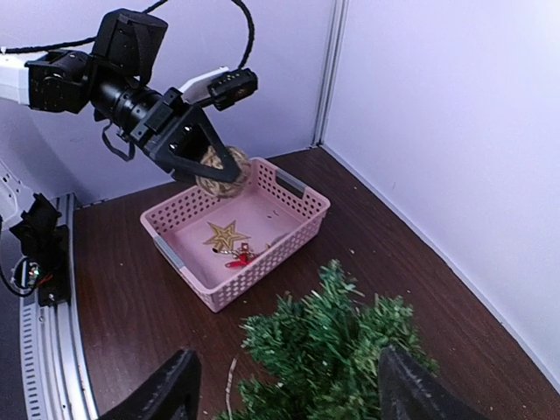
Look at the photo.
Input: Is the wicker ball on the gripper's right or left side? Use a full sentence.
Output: Horizontally, the wicker ball is offset from the gripper to the left.
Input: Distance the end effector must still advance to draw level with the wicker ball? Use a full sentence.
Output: The along-axis distance from the fingertips to the wicker ball works out to 19.8 centimeters.
